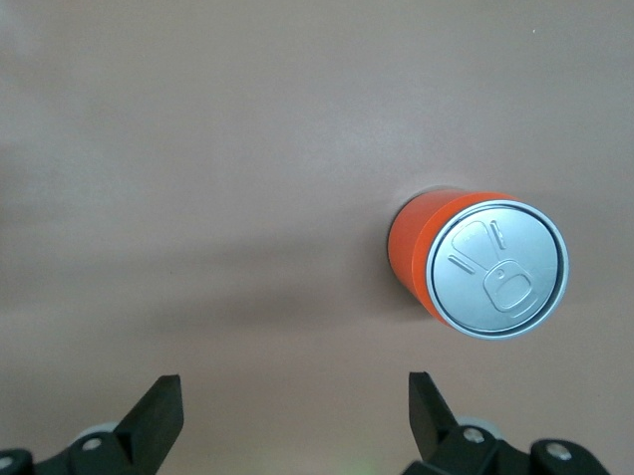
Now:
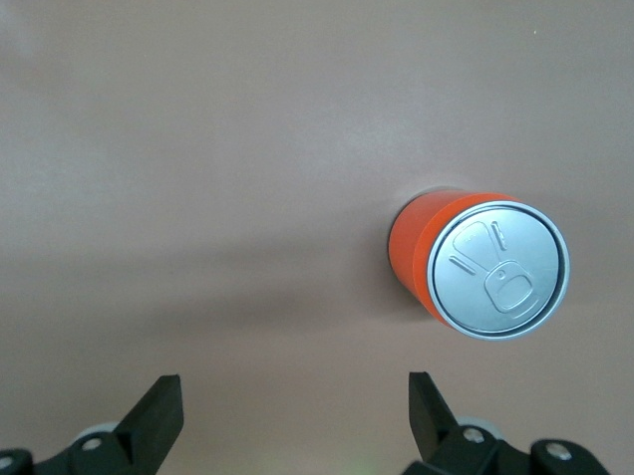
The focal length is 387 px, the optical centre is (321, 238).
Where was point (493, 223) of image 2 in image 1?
[492, 222]
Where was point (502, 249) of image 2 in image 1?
[501, 248]
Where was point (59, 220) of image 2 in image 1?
[58, 220]
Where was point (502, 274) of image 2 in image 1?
[501, 273]
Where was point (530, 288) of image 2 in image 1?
[529, 287]
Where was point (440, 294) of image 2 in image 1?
[439, 293]
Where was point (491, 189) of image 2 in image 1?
[491, 188]
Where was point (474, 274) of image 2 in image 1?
[472, 273]
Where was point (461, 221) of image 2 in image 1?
[459, 220]
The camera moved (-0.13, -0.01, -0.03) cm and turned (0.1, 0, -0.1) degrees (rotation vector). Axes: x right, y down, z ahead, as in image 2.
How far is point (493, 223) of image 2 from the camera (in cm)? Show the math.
In image 1: (492, 222)
Lens distortion: small
Without the rotation = (492, 222) rotated by (-0.1, 0, 0.1) degrees = (492, 223)
Parallax in x = 492 - 493 = -1 px, too small to triangulate
Estimated depth ~ 42.8 cm
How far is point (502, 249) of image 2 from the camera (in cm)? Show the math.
In image 1: (501, 248)
Lens distortion: small
Without the rotation = (501, 248) rotated by (-0.1, 0, 0.1) degrees = (501, 249)
Parallax in x = 501 - 502 = -1 px, too small to triangulate
Estimated depth ~ 43.3 cm
